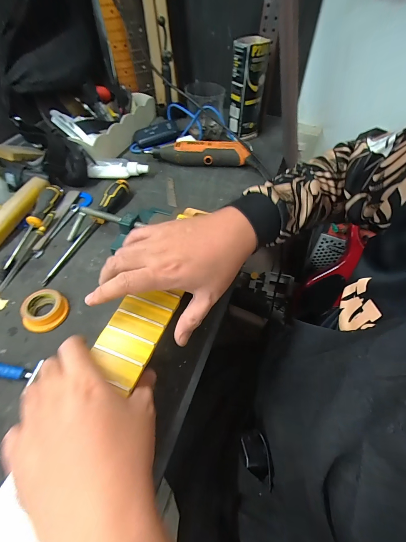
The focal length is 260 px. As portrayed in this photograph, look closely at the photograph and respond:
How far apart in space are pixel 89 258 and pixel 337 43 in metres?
0.758

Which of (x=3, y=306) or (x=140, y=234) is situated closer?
(x=140, y=234)

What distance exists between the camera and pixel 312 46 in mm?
584

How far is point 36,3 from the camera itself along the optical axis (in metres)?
0.527

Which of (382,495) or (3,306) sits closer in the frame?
(382,495)

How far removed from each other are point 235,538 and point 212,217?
50.2 centimetres

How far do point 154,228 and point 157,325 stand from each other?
0.114 meters

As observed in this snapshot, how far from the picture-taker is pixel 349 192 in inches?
13.31

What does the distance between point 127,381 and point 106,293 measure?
91 mm

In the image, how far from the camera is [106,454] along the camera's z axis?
0.176m

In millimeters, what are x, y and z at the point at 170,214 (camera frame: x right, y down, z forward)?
(-62, -107, 487)

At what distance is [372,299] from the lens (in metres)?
0.255

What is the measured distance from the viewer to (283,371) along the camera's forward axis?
1.204ft

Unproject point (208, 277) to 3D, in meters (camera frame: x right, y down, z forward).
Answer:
(0.006, 0.007, 0.278)

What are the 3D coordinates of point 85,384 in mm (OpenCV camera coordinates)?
(-97, 94, 211)

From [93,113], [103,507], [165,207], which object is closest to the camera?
[103,507]

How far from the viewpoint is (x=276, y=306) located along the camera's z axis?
29.87 inches

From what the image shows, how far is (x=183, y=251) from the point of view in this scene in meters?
0.273

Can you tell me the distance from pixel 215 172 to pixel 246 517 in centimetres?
62.3

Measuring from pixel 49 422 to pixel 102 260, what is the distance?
0.284 m

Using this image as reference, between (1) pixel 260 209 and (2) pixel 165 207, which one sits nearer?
(1) pixel 260 209

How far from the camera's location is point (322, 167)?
345mm

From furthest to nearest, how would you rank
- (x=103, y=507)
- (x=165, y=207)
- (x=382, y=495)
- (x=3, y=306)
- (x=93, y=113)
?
(x=93, y=113), (x=165, y=207), (x=3, y=306), (x=382, y=495), (x=103, y=507)
